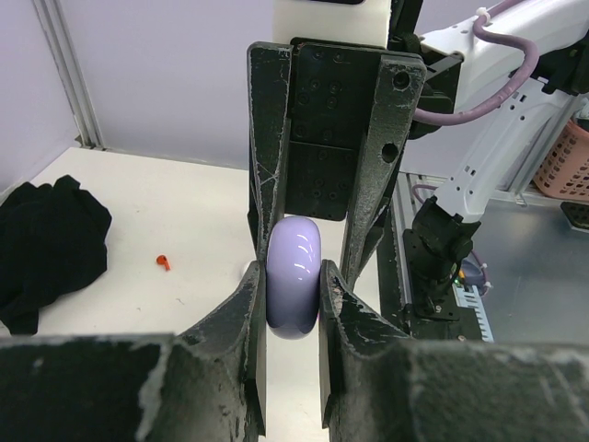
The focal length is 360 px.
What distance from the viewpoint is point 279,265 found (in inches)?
4.91

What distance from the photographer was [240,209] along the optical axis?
0.712 m

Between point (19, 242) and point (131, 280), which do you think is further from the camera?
point (131, 280)

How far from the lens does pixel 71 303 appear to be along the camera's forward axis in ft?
1.709

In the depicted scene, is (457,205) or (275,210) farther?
(457,205)

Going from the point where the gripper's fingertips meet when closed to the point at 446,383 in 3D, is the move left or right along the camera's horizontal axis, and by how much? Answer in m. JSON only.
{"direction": "right", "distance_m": 0.016}

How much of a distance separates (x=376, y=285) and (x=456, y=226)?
166 millimetres

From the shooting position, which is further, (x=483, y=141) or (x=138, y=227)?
(x=138, y=227)

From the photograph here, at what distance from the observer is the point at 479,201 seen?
492mm

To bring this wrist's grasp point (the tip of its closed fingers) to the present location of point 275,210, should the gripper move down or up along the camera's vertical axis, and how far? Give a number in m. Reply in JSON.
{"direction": "up", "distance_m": 0.024}

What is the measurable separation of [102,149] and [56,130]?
0.115m

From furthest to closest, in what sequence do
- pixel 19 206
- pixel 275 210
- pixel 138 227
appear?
pixel 138 227
pixel 19 206
pixel 275 210

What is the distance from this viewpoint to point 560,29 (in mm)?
339

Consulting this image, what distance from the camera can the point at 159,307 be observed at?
531 mm

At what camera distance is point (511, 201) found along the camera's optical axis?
0.821 meters

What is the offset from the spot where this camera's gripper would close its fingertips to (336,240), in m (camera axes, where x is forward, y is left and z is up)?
(0.520, -0.070, -0.019)

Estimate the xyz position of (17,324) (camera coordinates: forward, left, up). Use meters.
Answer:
(0.463, 0.368, -0.136)

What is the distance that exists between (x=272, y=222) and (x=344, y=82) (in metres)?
0.077

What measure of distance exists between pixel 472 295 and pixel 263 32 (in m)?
0.613

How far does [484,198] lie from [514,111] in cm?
11.8

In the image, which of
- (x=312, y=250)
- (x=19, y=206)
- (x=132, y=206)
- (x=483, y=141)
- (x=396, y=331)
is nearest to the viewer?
(x=396, y=331)

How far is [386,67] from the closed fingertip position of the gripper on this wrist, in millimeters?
98

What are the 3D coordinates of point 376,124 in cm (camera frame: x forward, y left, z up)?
(16.8, -3.6, 4.5)

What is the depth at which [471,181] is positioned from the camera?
486 mm

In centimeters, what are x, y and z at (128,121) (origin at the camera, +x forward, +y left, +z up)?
(84.9, 40.9, 23.6)

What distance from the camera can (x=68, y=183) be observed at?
0.553 m

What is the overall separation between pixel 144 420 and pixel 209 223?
0.660 metres
